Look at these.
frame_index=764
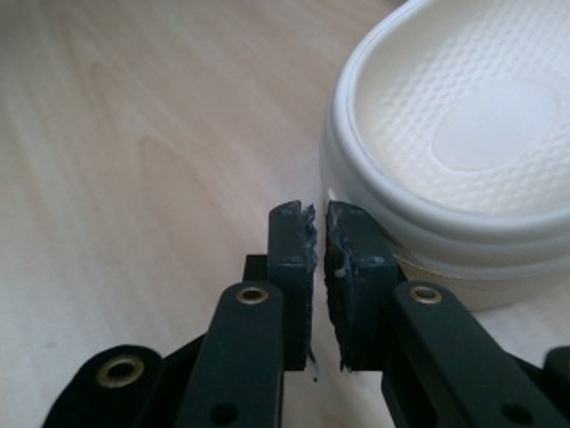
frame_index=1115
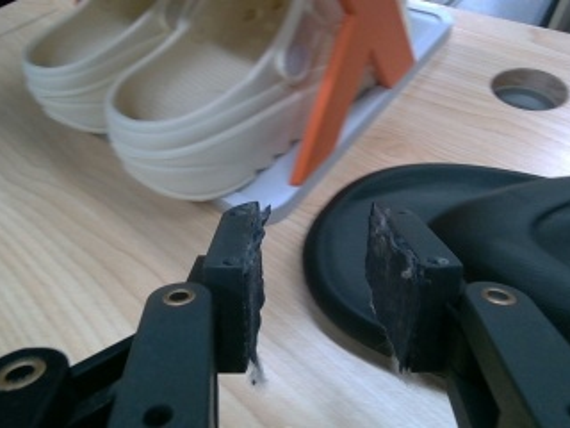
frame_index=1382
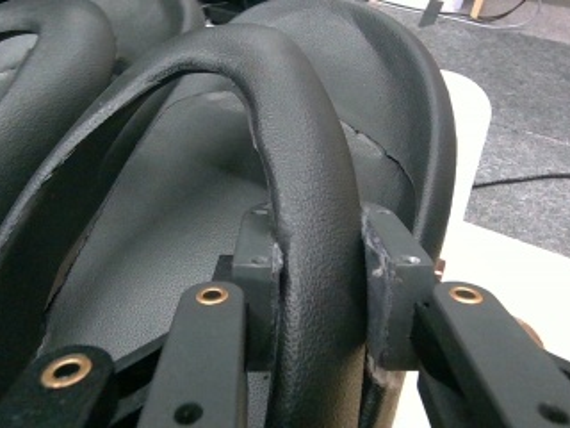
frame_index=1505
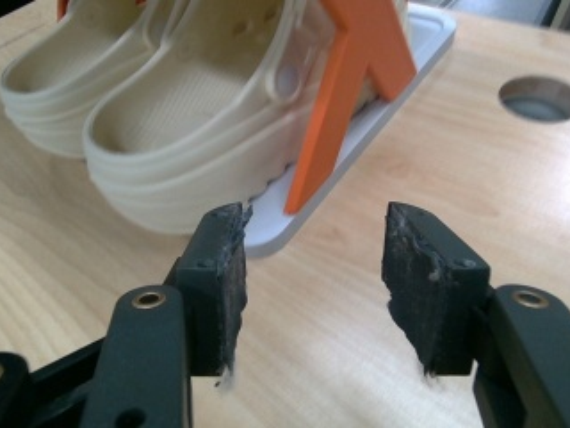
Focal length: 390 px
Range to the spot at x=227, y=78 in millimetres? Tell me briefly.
Roughly 237 millimeters.
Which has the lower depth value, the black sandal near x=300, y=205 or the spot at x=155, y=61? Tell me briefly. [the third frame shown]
Closer: the black sandal near x=300, y=205
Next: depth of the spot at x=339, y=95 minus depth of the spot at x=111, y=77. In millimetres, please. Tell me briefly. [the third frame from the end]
My estimate is -34 millimeters.
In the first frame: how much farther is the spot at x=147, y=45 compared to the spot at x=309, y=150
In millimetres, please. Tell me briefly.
Looks like 38 millimeters.
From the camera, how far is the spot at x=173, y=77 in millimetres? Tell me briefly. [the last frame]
224 millimeters or so.
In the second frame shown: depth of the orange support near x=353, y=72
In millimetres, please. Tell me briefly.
210 millimeters.
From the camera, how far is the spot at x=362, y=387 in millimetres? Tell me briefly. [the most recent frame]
Maybe 162 millimeters.
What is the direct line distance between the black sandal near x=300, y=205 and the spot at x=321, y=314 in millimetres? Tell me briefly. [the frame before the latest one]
Estimated: 24 millimeters.
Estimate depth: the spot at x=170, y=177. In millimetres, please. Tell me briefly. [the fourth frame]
I'd say 176 millimeters.
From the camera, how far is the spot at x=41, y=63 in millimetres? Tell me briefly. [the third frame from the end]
253 millimeters or so.
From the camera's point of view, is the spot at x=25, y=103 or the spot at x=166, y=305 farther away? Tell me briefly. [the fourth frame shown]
That's the spot at x=25, y=103.
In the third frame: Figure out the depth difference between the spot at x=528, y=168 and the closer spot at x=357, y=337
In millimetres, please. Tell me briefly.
I'd say 948 millimeters.
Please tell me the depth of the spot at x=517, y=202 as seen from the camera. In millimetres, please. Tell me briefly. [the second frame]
About 147 millimeters from the camera.
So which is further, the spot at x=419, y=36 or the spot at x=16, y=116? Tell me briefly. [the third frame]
The spot at x=419, y=36, by depth.
